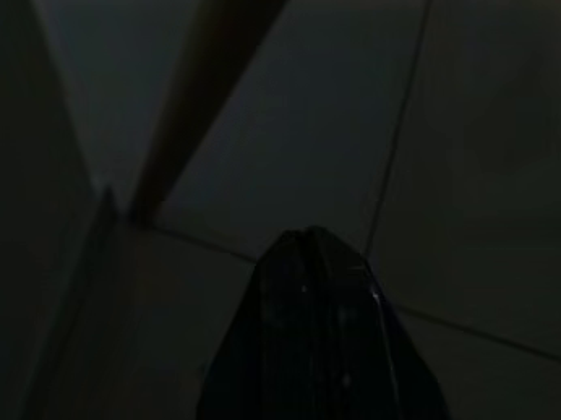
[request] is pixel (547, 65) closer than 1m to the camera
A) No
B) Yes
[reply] B)
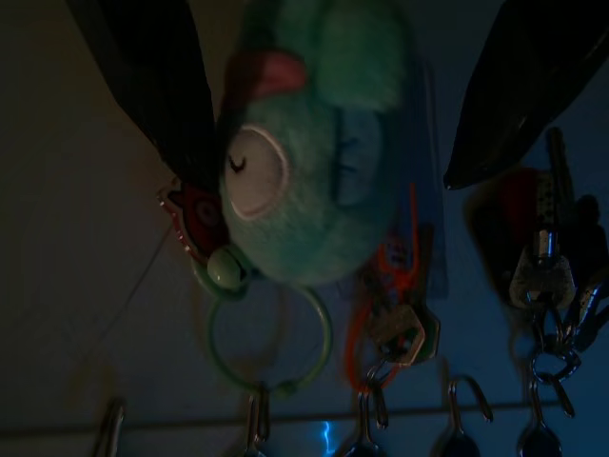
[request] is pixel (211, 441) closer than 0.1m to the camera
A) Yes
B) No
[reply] B)
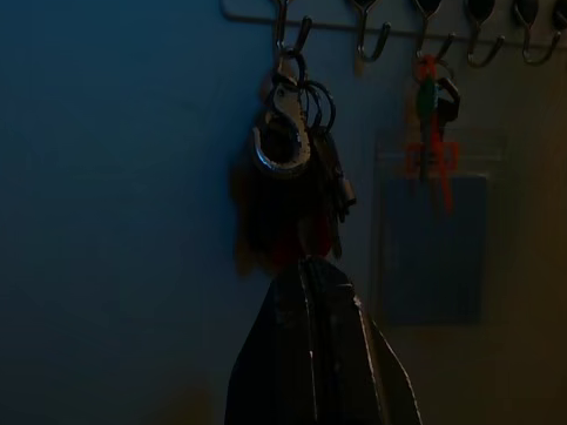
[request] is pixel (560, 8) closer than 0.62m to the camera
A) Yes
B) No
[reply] A)
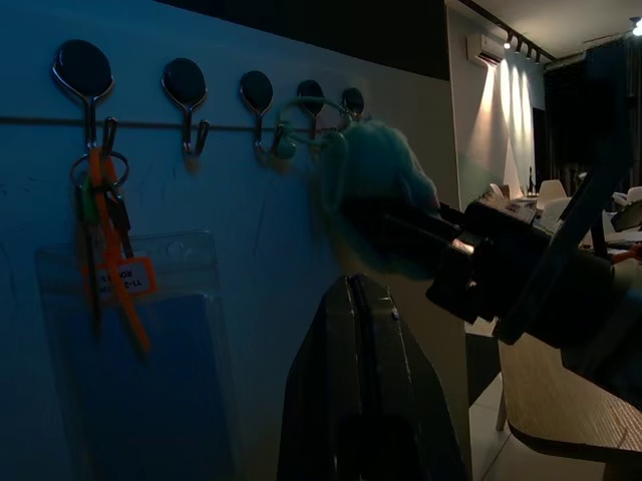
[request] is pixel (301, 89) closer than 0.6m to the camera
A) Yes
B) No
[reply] A)
